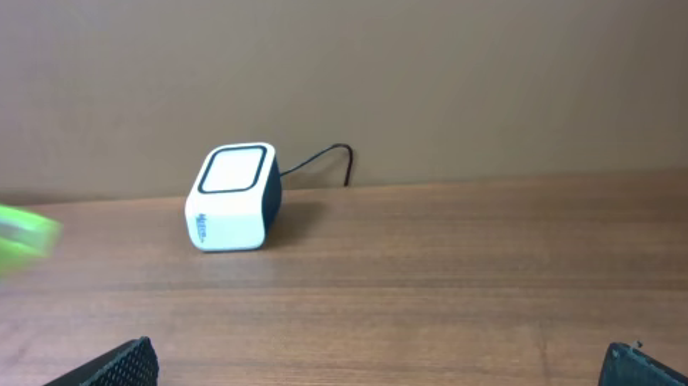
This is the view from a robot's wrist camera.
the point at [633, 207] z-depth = 478 millimeters
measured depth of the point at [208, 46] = 599 millimeters
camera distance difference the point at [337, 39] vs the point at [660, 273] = 186 millimeters
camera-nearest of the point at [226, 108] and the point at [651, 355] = The point at [651, 355]
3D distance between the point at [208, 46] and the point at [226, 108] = 82 millimeters
